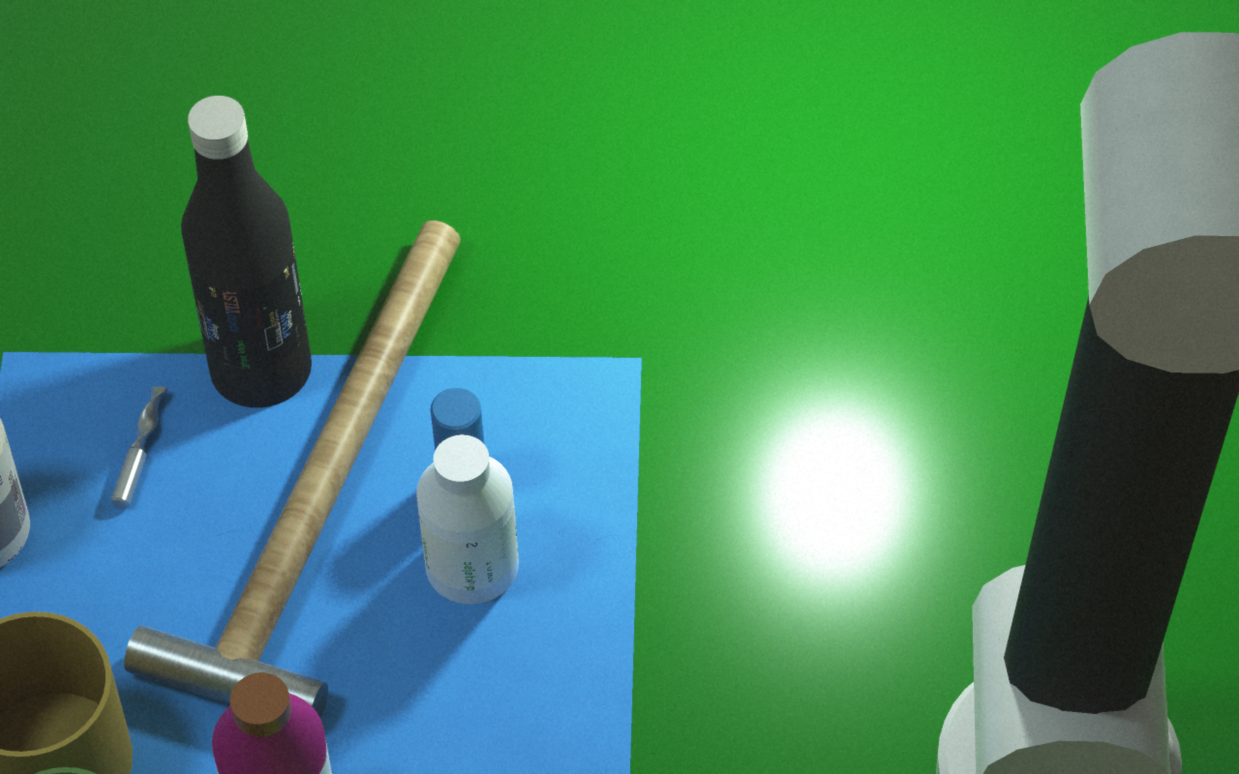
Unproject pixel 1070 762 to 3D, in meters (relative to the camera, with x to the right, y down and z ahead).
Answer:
(0.226, 0.189, 1.813)

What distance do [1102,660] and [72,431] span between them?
65.2 cm

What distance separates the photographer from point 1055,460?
1.677 meters

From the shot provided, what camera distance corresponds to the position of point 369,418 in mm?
2069

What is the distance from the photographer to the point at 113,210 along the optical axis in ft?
7.157

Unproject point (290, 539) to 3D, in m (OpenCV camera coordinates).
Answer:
(-0.183, 0.085, 2.015)

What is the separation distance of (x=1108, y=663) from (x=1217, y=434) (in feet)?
0.610

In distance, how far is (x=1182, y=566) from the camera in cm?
171.6

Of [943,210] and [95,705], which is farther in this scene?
[943,210]

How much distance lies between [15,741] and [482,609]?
266 millimetres

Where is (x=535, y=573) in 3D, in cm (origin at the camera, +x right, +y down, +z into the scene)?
(-4.7, 10.5, 202.9)

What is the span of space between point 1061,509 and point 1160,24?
0.643 metres

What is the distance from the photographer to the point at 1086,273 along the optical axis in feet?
7.020

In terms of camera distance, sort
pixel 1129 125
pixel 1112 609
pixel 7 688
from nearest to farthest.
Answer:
pixel 1129 125
pixel 1112 609
pixel 7 688

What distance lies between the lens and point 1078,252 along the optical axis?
7.050 feet

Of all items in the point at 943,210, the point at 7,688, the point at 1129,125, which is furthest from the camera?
the point at 943,210

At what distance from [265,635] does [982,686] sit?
1.331 ft

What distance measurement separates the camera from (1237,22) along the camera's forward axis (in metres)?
2.247

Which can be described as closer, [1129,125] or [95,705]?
[1129,125]

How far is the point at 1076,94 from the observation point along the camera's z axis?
2.217 metres

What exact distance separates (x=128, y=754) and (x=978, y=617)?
46.5cm

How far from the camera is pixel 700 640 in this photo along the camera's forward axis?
200.2 cm
